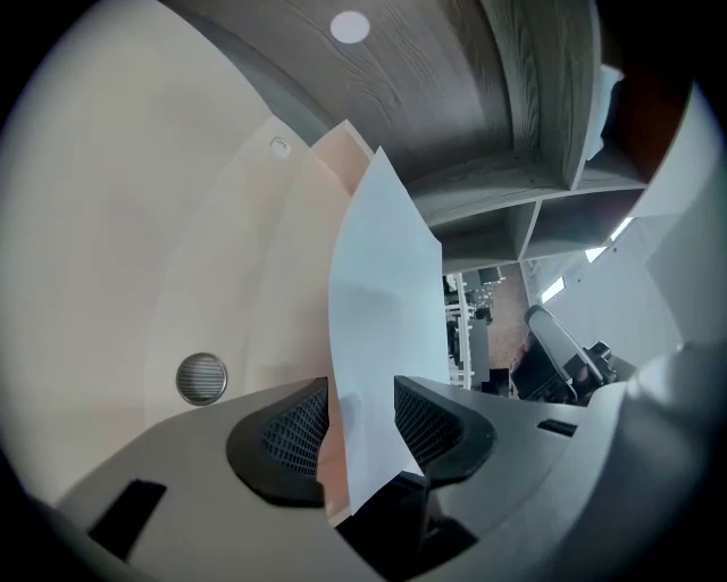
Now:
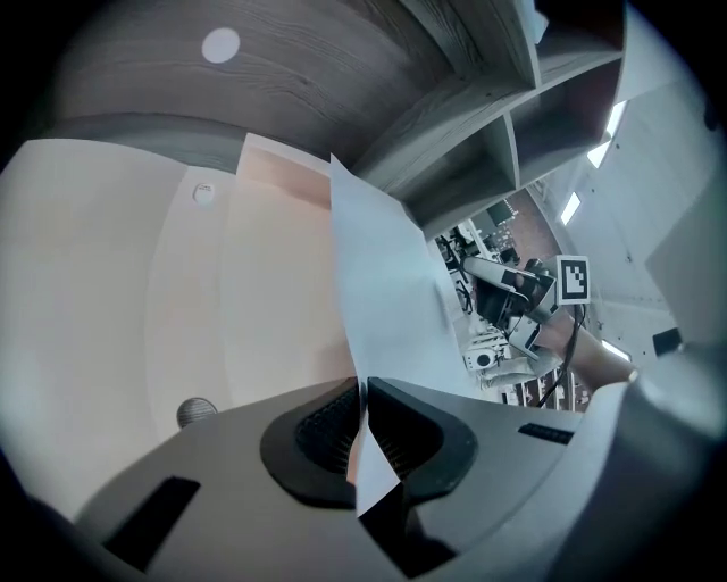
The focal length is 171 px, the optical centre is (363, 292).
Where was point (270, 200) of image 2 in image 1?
[331, 187]
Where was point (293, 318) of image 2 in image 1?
[321, 303]
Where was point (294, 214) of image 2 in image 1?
[345, 209]
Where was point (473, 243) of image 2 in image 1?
[455, 293]
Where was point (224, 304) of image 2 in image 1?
[266, 262]
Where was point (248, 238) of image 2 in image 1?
[305, 210]
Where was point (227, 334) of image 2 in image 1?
[260, 295]
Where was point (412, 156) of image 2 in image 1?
[452, 204]
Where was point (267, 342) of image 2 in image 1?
[294, 317]
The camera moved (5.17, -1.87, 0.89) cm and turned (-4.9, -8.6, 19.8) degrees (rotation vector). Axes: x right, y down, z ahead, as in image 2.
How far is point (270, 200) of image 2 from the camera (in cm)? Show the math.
Same point in image 1: (331, 187)
Lens distortion: too large to triangulate
Estimated depth ≈ 17.0 cm
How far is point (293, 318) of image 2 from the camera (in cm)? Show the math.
Same point in image 1: (321, 303)
Lens distortion: small
With the camera's turn undone = (321, 303) rotated by (4.9, 8.6, -19.8) degrees = (351, 297)
Parallax in x = 351 − 293 = 58 px
Pixels from centre = 351 − 363 = -12 px
Depth = (focal length × move right − pixels from centre × move ahead) ÷ parallax = (171 × 5.17 − (-12) × 0.89) ÷ 58 = (884.07 − (-10.68)) ÷ 58 = 894.75 ÷ 58 = 15.4 cm
